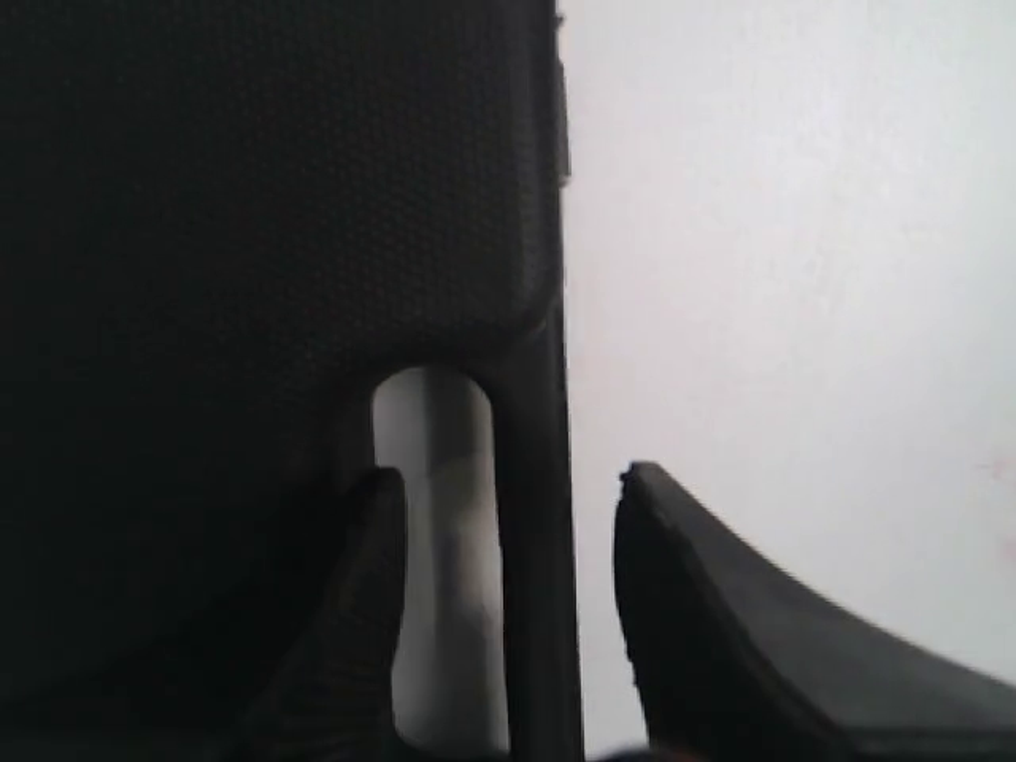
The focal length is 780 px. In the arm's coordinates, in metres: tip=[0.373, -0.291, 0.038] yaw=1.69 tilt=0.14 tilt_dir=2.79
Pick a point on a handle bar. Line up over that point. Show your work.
Handle bar: at (542, 556)
Where the gripper would land: (512, 533)
Offset right in the image ≈ 0.005 m
Offset up in the image ≈ -0.005 m
Image right, in the arm's axes = (cos(yaw), sin(yaw)) = (cos(1.69), sin(1.69)) = (-0.119, 0.993)
Image up, in the arm's axes = (-sin(yaw), cos(yaw)) = (-0.993, -0.119)
Move = offset right × image right + offset up × image up = 0.005 × (-0.119, 0.993) + (-0.005) × (-0.993, -0.119) = (0.004, 0.006) m
New position = tip + move = (0.373, -0.291) + (0.004, 0.006) = (0.377, -0.285) m
Distance to move = √(0.004² + 0.006²) = 0.007 m
Lined up already (within 0.02 m)? 0.007 < 0.02, so yes
